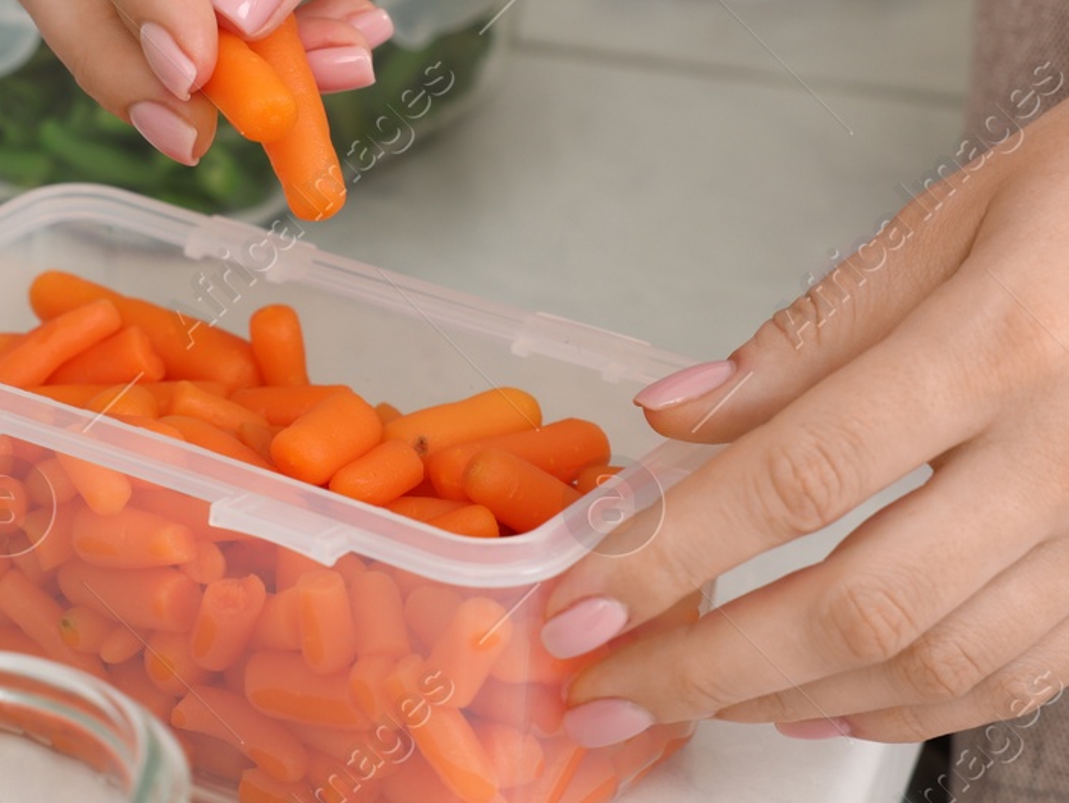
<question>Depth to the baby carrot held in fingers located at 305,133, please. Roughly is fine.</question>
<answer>61 cm.</answer>
